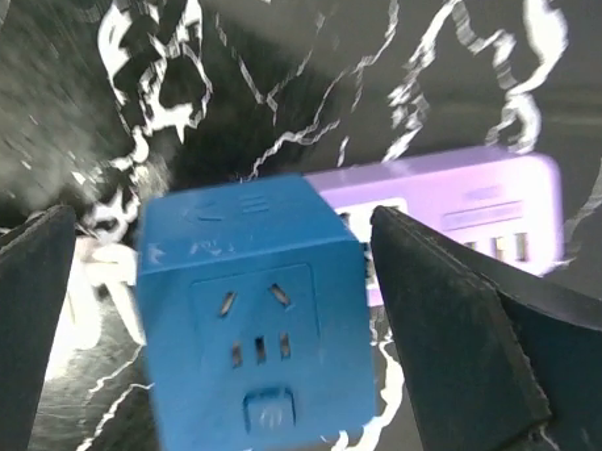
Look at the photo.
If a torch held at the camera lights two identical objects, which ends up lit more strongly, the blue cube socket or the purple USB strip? The blue cube socket.
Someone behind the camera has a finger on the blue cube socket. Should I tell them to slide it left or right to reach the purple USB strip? Right.
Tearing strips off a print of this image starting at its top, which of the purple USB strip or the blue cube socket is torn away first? The purple USB strip.
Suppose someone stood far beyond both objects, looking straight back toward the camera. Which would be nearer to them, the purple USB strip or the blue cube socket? The purple USB strip.
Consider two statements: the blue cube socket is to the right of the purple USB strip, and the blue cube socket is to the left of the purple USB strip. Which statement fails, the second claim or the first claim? The first claim.
